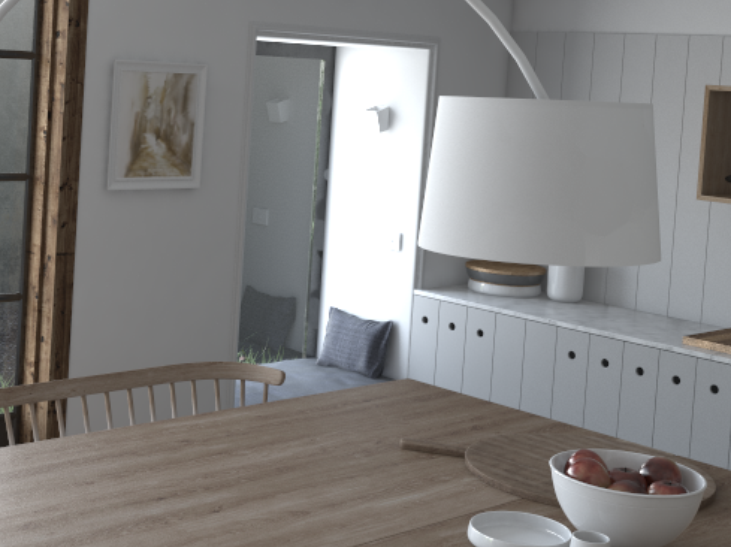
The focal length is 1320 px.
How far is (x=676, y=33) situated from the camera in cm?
570

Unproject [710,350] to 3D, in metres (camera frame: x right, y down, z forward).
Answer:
(1.28, 0.28, 5.15)

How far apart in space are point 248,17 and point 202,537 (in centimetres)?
278

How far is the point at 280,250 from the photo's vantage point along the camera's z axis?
245 inches

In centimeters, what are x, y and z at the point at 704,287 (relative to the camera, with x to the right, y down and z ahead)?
(139, 5, 570)

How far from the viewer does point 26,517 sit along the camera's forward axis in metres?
2.75

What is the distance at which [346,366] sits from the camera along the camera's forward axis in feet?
20.2

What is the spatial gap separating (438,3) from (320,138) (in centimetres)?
88

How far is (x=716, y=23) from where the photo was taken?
5575 millimetres

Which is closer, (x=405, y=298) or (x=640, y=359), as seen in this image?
(x=640, y=359)

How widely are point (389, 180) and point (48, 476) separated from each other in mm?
3297

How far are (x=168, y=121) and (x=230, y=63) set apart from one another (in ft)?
1.26

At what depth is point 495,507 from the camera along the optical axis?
3.11 m

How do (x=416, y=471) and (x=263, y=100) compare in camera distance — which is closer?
(x=416, y=471)

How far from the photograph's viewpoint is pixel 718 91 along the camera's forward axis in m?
5.34

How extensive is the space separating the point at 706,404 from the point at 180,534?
2.86 m

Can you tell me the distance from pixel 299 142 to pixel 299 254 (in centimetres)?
54

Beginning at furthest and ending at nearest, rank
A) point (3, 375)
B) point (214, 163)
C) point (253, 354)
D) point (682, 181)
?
point (253, 354) > point (682, 181) > point (214, 163) > point (3, 375)

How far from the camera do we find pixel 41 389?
360 centimetres

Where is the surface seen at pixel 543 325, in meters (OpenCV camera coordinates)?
(0.72, 0.20, 5.57)

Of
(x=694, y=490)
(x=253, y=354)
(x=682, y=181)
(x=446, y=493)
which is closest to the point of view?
(x=694, y=490)

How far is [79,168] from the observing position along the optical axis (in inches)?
181

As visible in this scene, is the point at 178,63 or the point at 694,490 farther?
the point at 178,63
